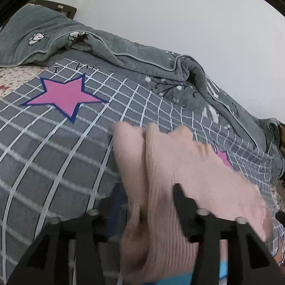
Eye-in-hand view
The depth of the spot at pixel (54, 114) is 0.182 m.
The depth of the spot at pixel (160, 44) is 0.663 m.
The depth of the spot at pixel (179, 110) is 0.436 m.
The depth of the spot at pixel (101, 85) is 0.309 m.
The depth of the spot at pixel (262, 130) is 0.565 m.
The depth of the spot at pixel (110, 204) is 0.078 m.
